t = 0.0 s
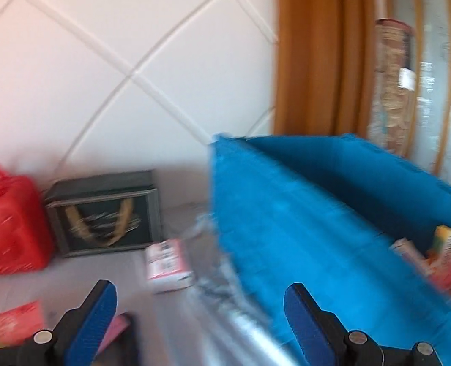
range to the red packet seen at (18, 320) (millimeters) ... 310
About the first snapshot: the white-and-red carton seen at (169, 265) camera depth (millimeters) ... 495
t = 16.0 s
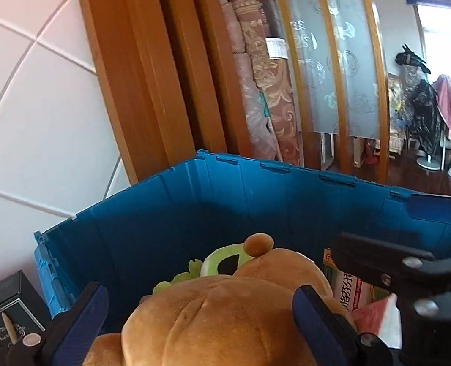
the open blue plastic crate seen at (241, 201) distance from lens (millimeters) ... 505
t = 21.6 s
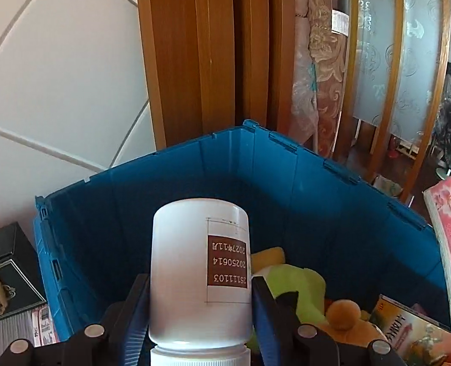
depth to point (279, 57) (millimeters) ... 647
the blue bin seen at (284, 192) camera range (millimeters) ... 437
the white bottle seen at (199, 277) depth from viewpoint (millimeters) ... 95
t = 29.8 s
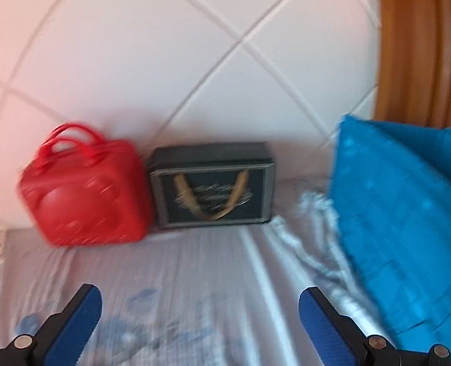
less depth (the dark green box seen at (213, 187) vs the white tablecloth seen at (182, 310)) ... white tablecloth
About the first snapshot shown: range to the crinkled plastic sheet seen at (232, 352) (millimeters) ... 371
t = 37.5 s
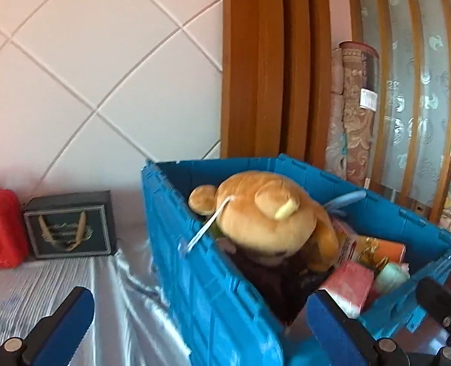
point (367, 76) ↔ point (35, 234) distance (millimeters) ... 1386
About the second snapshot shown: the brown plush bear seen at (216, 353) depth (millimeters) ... 89
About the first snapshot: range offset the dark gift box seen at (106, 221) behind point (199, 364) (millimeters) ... 205
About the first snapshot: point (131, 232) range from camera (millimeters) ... 581
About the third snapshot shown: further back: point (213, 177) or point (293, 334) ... point (213, 177)
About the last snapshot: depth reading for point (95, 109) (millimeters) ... 736
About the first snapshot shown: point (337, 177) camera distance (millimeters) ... 656
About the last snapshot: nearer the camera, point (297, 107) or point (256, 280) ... point (256, 280)
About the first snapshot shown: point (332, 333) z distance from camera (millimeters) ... 70
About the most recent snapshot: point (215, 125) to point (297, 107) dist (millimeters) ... 300
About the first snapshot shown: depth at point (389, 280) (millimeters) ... 177
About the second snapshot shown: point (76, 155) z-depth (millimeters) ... 602
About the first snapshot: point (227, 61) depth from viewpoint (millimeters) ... 693
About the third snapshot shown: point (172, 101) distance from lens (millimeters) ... 572
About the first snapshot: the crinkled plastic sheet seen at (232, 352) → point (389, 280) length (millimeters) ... 309
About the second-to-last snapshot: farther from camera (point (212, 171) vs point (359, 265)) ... point (212, 171)
